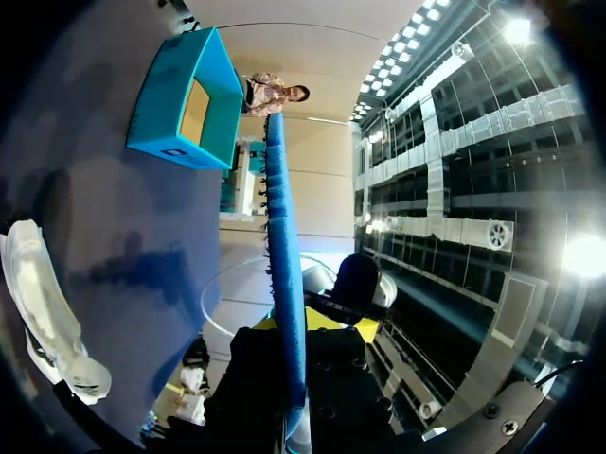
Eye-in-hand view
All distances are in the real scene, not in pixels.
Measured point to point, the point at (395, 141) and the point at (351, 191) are 4.098 m apart.
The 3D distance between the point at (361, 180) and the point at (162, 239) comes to 6.904 m.
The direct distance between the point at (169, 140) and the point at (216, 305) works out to 0.868 m.
